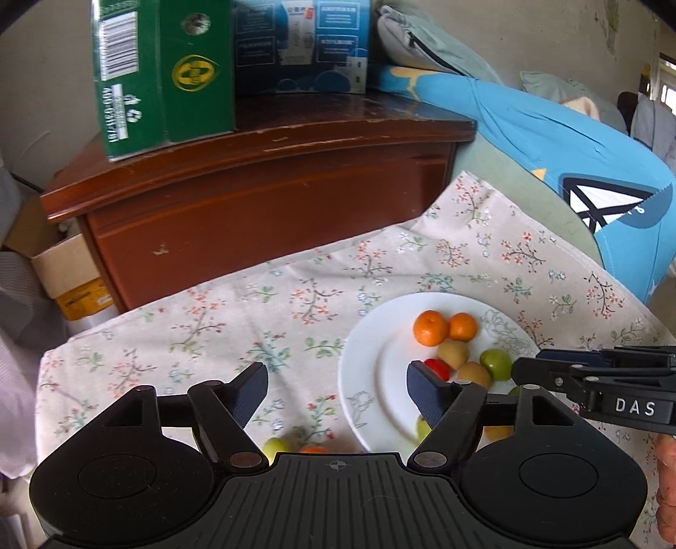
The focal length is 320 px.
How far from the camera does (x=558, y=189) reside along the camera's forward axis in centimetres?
27.4

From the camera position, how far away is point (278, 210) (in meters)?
0.31

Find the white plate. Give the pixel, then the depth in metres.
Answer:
(367, 372), 0.255 metres

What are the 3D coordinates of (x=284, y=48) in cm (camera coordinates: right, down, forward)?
(-8.6, -38.3, 38.2)

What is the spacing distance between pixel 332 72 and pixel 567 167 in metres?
0.37

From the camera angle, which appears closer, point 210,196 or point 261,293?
point 210,196

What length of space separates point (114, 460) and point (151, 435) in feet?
0.05

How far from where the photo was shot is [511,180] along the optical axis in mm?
333

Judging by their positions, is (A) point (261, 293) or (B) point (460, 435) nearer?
(B) point (460, 435)

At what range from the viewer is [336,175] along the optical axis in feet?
1.04

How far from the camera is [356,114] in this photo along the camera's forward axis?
29.5cm

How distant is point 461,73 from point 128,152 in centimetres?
45.3

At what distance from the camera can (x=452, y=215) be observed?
39.3 cm

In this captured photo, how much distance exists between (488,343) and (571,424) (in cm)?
24.3

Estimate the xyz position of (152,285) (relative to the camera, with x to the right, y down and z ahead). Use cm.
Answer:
(-19.2, -0.6, 28.5)

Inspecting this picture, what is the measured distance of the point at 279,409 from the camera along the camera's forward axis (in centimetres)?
23.6

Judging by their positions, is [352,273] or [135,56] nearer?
[135,56]

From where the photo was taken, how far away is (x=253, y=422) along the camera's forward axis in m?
0.23
